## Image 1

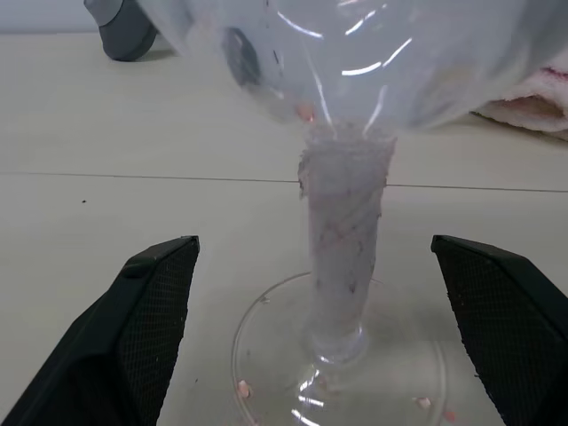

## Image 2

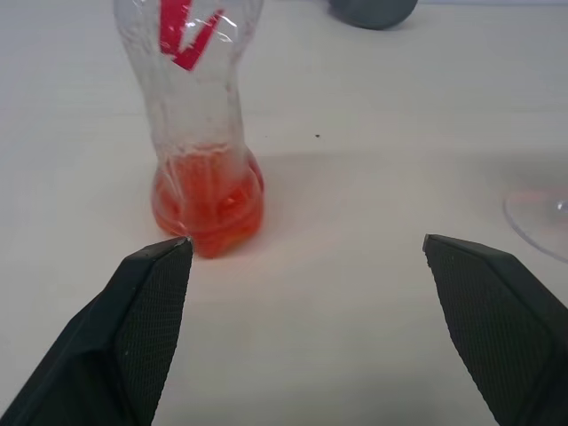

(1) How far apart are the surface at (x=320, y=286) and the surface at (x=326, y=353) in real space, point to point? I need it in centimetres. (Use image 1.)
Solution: 4.3
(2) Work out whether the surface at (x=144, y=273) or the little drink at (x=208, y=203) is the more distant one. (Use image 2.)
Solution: little drink at (x=208, y=203)
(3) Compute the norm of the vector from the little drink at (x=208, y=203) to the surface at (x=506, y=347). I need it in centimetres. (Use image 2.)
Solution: 14.0
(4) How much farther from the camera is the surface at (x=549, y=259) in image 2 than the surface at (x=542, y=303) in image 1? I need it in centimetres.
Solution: 14.3
